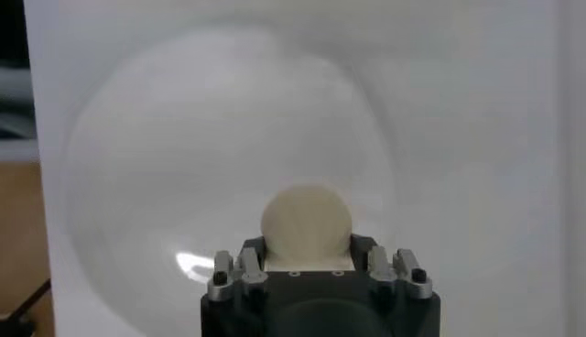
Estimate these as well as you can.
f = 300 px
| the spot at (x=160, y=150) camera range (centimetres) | 29.3 |
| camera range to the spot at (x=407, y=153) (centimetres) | 33.9 |
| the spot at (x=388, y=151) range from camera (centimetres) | 32.1 |
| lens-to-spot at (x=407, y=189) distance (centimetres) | 34.0 |
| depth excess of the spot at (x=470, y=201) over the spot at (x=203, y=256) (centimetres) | 4.8 |
